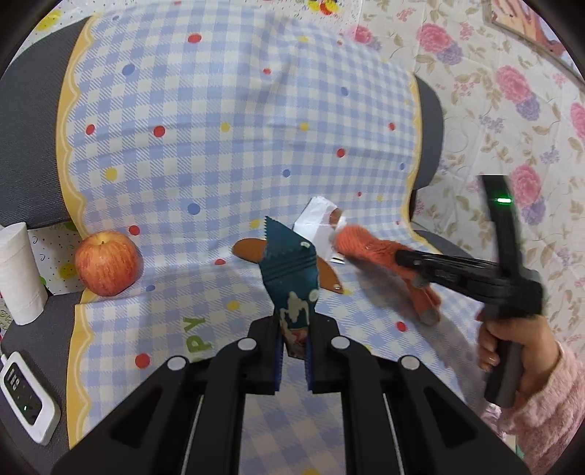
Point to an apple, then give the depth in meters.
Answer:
(108, 263), 0.175 meters

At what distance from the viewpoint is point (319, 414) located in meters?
0.131

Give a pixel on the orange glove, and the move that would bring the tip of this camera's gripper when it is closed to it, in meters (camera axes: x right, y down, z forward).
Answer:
[369, 249], offset (0.100, -0.032, 0.146)

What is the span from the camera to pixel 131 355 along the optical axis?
0.148 metres

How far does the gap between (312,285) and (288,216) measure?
0.863ft

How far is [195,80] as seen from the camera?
0.558ft

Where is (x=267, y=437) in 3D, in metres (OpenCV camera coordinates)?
(-0.018, 0.135, 0.116)

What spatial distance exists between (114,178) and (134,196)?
3.3 centimetres

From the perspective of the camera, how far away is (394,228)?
42.8 cm

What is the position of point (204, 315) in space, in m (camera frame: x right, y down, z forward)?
(-0.085, 0.067, 0.199)

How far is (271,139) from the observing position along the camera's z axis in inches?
10.03

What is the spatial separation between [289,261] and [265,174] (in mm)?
226

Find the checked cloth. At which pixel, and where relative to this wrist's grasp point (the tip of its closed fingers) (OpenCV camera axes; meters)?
[219,145], offset (-0.079, -0.144, 0.089)

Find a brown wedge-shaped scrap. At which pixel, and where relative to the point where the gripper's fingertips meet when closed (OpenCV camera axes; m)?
[248, 249], offset (-0.056, -0.032, 0.159)

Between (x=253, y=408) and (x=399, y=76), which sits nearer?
(x=253, y=408)

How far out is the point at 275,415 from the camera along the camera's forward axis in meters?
0.131

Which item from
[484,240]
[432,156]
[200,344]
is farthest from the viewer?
[484,240]

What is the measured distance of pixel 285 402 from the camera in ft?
0.458

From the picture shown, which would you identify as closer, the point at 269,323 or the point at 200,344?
the point at 269,323

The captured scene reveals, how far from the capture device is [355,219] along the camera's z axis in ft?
1.289

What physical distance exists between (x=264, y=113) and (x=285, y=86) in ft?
0.157
